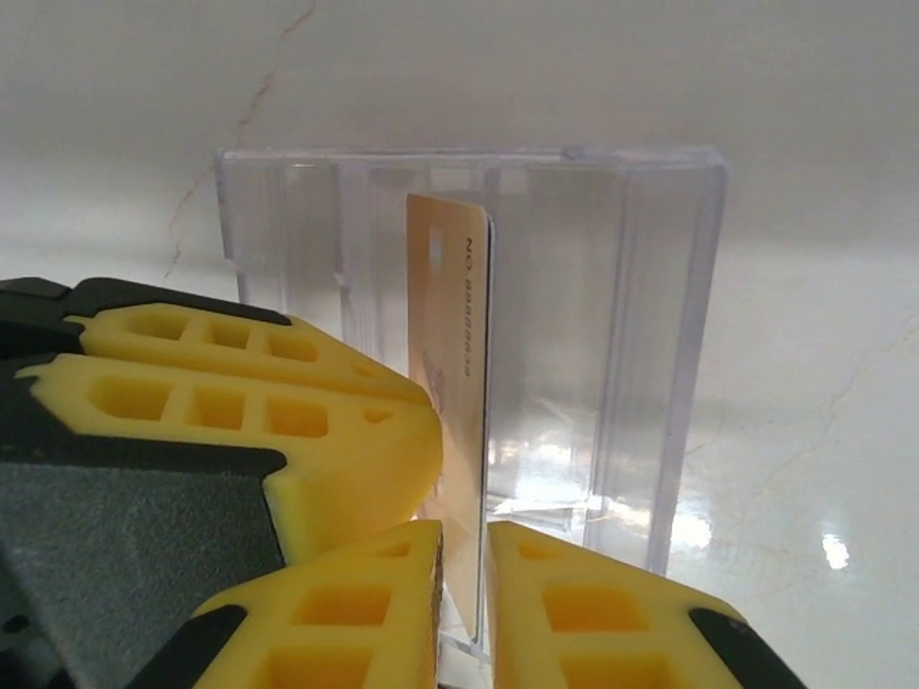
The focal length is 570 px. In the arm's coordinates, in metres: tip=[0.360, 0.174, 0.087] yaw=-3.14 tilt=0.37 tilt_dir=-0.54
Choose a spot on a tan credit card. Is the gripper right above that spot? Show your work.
Tan credit card: at (457, 373)
Going straight down, the gripper lands at: (545, 398)
Gap right in the image ≈ -0.008 m
Gap up in the image ≈ 0.022 m
Image right, in the arm's axes = (cos(yaw), sin(yaw)) = (cos(-3.14), sin(-3.14)) = (-1.000, -0.002)
Image up, in the arm's axes = (-sin(yaw), cos(yaw)) = (0.002, -1.000)
Move = gap right * image right + gap up * image up = -0.008 * (-1.000, -0.002) + 0.022 * (0.002, -1.000) = (0.008, -0.022) m
Goal = tip + move = (0.360, 0.174) + (0.008, -0.022) = (0.368, 0.152) m
Length of the move = sqrt(0.008^2 + (-0.022)^2) = 0.023 m
Lined up (within 0.02 m)? 0.023 >= 0.02, so no
